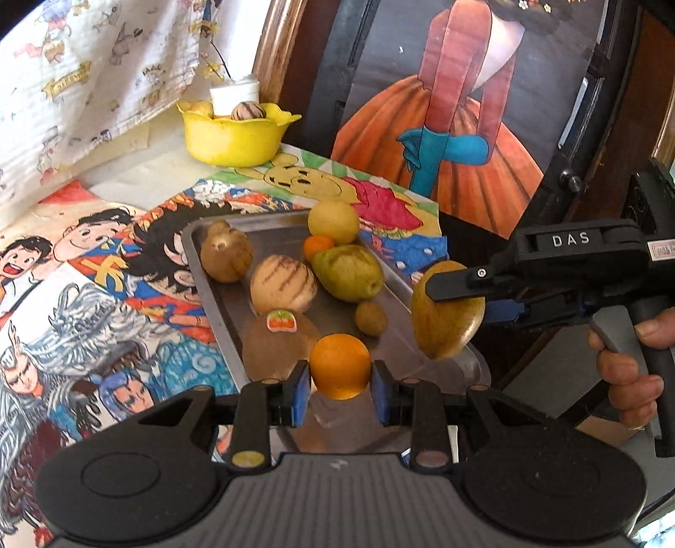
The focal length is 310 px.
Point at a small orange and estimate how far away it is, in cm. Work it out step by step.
Pixel: (338, 360)
Edges: (337, 334), (343, 400)
Span in the image = √((343 − 337)² + (400 − 334)²) = 66 px
Actual span ≈ 3.2 cm
Depth = focal length × actual span / span in the image = 310 × 3.2 / 66 = 15.0 cm
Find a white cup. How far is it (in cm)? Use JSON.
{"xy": [228, 95], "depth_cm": 39.1}
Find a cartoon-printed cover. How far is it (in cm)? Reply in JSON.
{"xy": [141, 267], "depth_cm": 25.3}
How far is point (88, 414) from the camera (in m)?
0.135
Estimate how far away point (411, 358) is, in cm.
25.9
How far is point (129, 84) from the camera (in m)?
0.291
